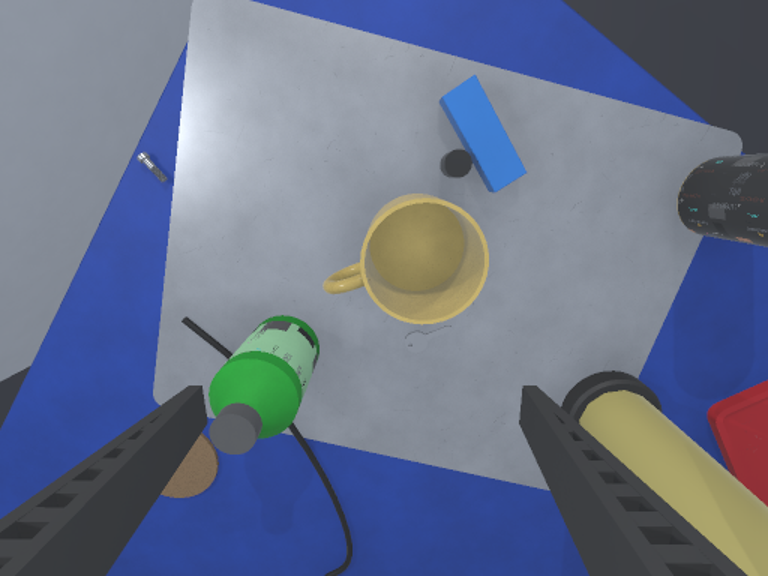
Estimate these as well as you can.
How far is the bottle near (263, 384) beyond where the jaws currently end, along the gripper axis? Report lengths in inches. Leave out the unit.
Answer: 5.3
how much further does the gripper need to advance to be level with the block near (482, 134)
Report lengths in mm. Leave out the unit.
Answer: 223
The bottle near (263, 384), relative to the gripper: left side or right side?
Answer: left
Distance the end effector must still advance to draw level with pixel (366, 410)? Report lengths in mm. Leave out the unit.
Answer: 240
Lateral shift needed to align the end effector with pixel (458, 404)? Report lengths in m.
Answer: right 0.077
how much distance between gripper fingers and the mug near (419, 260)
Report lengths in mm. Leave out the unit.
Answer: 241
